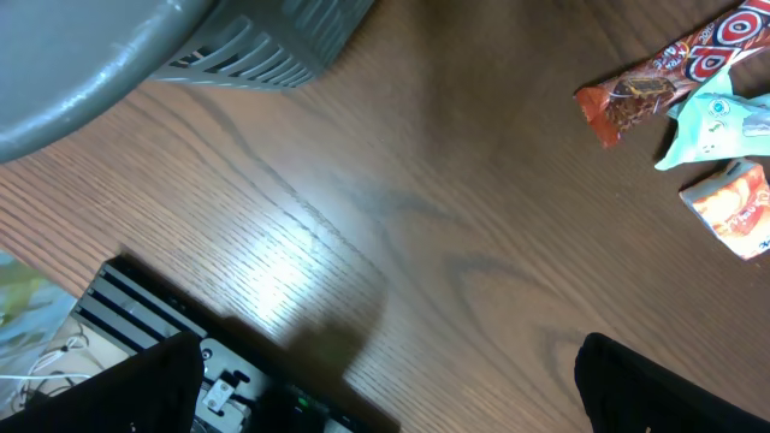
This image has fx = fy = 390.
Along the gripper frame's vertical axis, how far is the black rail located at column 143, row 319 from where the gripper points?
down: 154 millimetres
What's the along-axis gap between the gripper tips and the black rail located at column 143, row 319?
190 millimetres
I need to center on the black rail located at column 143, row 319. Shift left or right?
left
